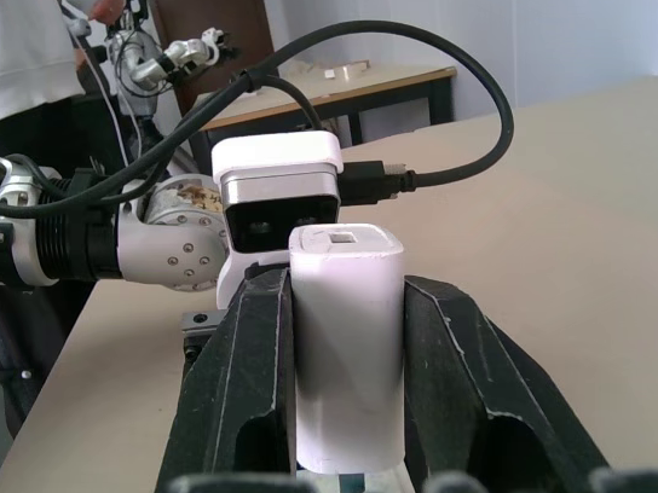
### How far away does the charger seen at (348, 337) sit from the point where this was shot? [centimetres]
Approx. 8.8 cm

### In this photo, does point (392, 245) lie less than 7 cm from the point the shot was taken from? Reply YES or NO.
NO

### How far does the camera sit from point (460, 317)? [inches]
Approx. 2.9 in

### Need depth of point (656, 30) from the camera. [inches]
Approx. 29.9 in

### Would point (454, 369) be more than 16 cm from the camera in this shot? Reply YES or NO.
NO

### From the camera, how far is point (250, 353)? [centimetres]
Approx. 6.5 cm

